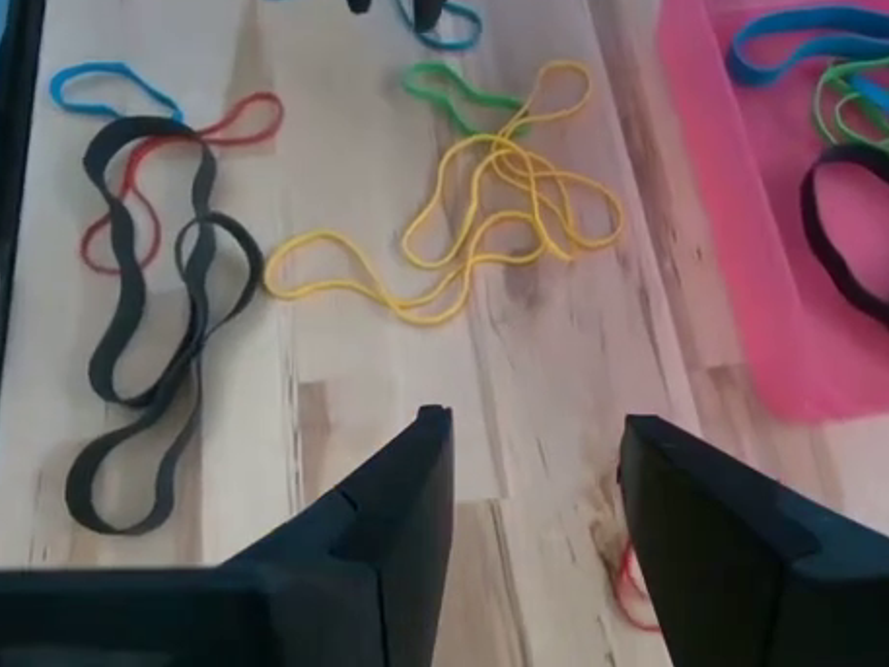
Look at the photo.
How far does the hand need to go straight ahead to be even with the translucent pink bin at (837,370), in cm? ~16.2 cm
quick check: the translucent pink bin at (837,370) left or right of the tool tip Right
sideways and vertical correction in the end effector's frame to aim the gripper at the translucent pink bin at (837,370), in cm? 14.7 cm right; 6.4 cm down
